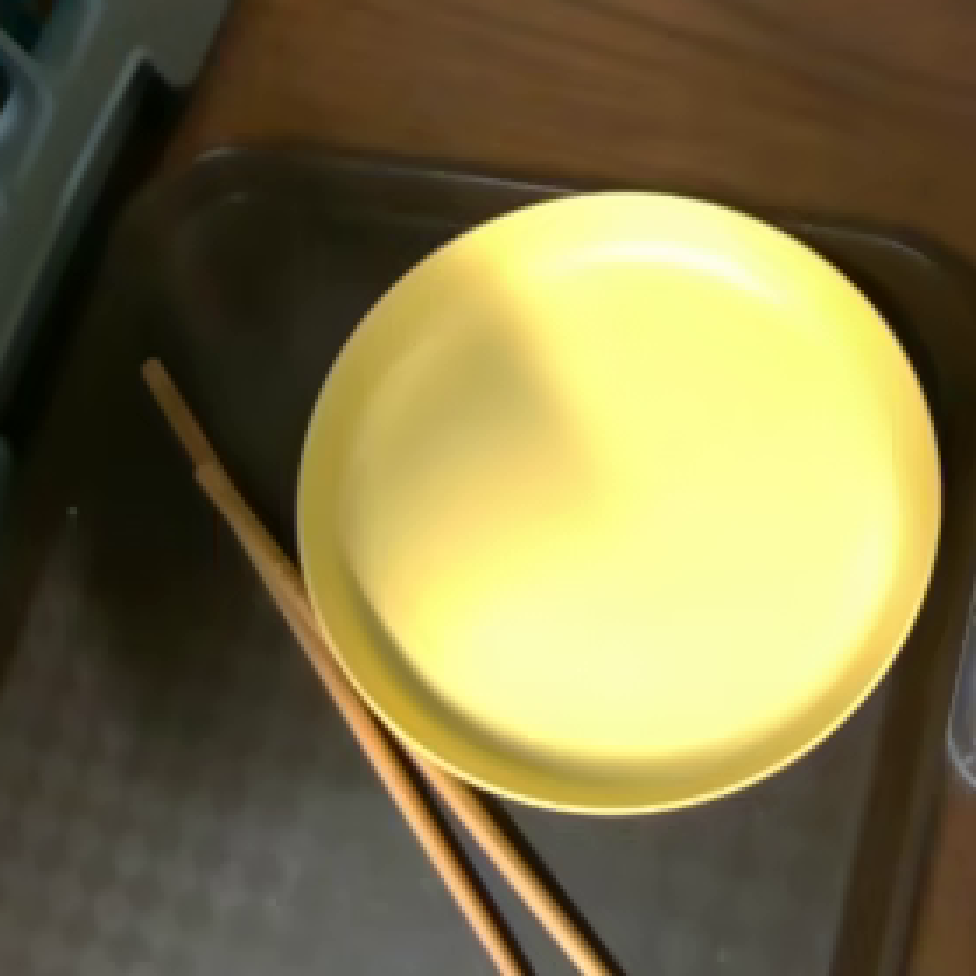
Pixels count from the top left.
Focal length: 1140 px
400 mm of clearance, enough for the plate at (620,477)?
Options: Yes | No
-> Yes
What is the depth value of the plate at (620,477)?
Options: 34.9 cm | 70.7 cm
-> 34.9 cm
